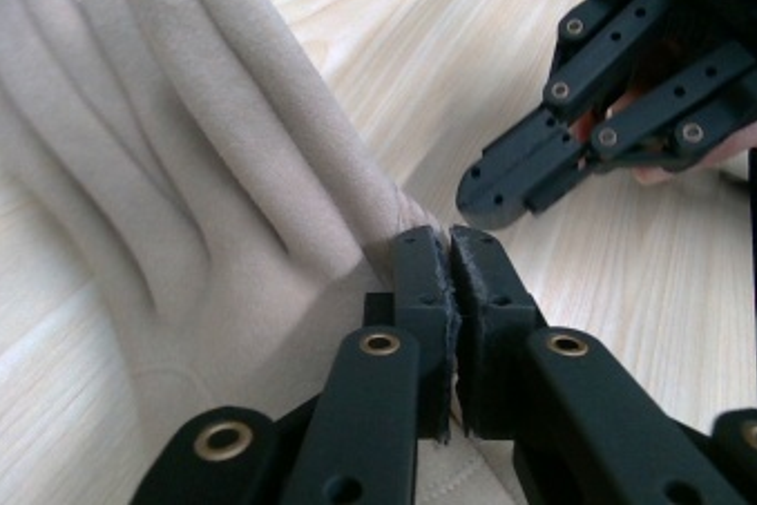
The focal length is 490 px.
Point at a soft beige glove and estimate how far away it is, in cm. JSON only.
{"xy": [157, 115], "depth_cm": 13.5}
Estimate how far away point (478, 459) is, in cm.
12.5
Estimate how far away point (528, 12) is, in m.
0.301
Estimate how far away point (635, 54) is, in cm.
15.3
